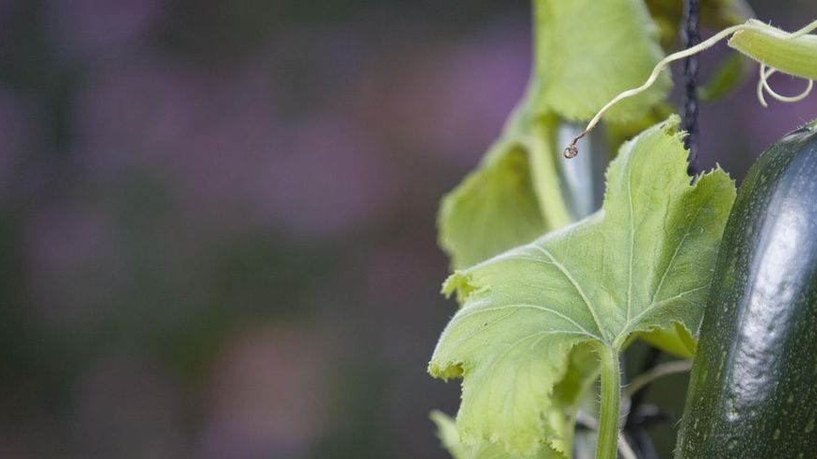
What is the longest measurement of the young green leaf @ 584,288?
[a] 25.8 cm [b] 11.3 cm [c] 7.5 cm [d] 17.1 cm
[b]
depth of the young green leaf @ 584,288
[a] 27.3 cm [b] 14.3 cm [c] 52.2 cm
[c]
